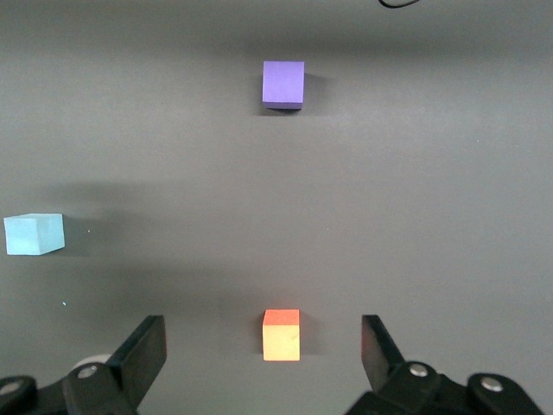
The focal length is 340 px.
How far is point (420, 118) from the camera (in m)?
0.554
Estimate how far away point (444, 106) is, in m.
0.550
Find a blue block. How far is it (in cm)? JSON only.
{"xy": [34, 233], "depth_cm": 55.4}
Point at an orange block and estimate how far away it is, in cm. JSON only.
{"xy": [282, 335], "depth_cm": 55.3}
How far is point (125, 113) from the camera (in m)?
0.576
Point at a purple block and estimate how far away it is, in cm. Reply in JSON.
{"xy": [284, 85], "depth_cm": 50.5}
